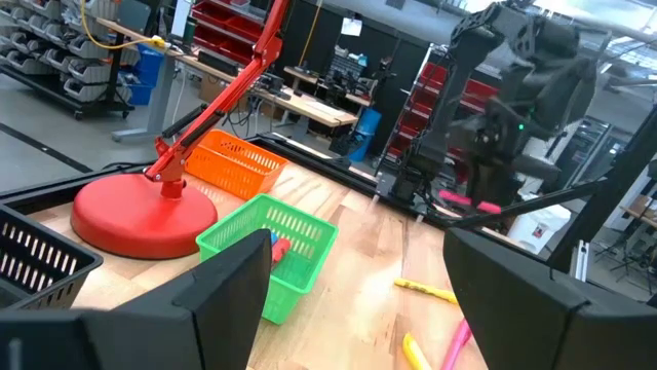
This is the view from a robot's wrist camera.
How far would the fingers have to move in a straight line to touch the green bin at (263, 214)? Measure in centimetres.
My estimate: 34.2 centimetres.
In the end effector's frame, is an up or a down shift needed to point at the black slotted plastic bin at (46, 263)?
Move down.
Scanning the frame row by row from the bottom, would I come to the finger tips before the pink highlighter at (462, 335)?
No.
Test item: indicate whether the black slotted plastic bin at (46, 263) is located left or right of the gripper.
Hmm, left.
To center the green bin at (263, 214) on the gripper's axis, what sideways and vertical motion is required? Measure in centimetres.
Go 10.0 centimetres to the left and 12.6 centimetres down.
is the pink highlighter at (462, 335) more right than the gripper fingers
yes
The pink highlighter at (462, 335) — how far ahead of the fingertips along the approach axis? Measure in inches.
About 8.9 inches.
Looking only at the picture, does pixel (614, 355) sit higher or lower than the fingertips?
Pixel (614, 355) is lower in the picture.
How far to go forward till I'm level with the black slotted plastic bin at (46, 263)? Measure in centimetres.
The black slotted plastic bin at (46, 263): 11.7 centimetres.
